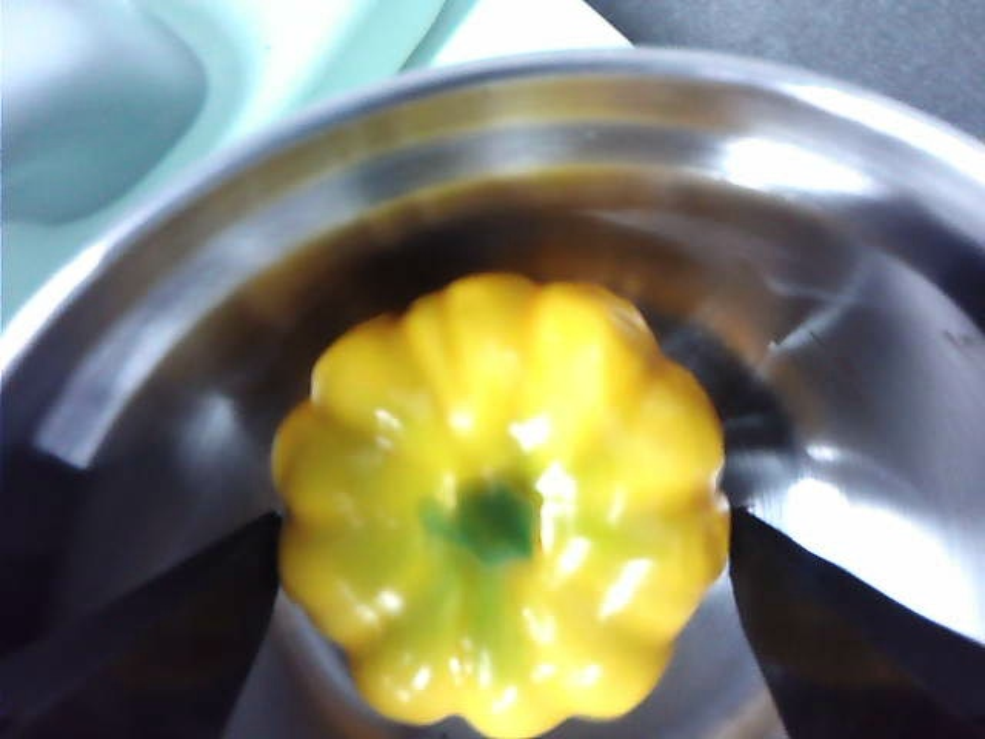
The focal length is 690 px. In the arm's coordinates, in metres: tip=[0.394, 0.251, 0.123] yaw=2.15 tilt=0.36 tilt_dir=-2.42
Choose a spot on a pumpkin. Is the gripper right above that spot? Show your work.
Pumpkin: pixel (502, 493)
Going straight down, the gripper lands at: (510, 534)
Gap right in the image ≈ 0.000 m
Gap up in the image ≈ 0.013 m
Image right, in the arm's axes = (cos(yaw), sin(yaw)) = (cos(2.15), sin(2.15)) = (-0.547, 0.837)
Image up, in the arm's axes = (-sin(yaw), cos(yaw)) = (-0.837, -0.547)
Move = gap right × image right + gap up × image up = 0.000 × (-0.547, 0.837) + 0.013 × (-0.837, -0.547) = (-0.011, -0.007) m
Target = tip + move = (0.394, 0.251) + (-0.011, -0.007) = (0.383, 0.244) m
Distance to move = √((-0.011)² + (-0.007)²) = 0.013 m
Lined up (within 0.02 m)? 0.013 < 0.02, so yes
